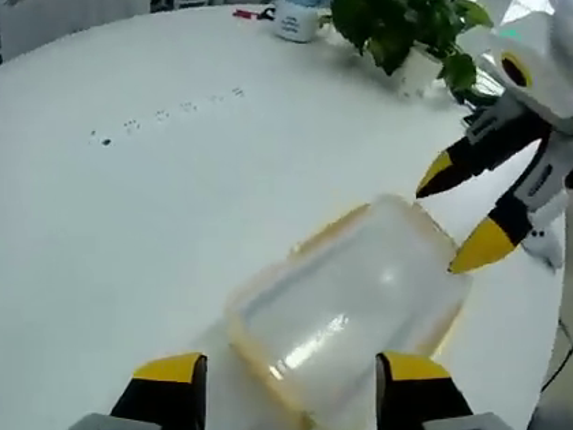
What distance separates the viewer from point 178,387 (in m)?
0.079

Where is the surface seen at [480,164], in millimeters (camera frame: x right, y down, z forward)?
(163, -44, 201)

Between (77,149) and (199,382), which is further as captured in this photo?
(77,149)

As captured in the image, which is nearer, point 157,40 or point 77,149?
point 77,149

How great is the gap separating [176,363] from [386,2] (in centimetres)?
58.8

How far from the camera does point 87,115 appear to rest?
0.316 metres

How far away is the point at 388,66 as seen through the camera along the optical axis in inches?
20.13

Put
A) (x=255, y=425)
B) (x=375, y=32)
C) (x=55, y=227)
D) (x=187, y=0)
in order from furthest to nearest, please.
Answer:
(x=187, y=0)
(x=375, y=32)
(x=55, y=227)
(x=255, y=425)

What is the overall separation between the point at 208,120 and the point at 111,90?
0.613 ft

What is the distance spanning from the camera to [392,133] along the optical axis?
433 millimetres

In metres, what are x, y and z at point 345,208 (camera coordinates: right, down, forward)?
(0.063, -0.007, 0.306)

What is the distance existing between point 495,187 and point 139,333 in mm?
568

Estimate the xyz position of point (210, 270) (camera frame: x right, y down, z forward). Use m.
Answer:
(-0.062, 0.045, 0.229)

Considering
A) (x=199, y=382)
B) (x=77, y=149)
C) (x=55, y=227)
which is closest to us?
(x=199, y=382)

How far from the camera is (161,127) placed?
32.4cm

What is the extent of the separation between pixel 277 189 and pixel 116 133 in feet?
0.706

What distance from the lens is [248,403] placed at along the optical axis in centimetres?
17.2

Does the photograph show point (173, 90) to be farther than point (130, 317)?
Yes

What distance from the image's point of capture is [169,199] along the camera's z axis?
0.263 m

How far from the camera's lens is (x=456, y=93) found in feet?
2.138

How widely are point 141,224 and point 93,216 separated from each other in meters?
0.054

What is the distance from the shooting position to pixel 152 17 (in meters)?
0.617

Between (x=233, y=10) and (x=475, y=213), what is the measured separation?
2.899 ft
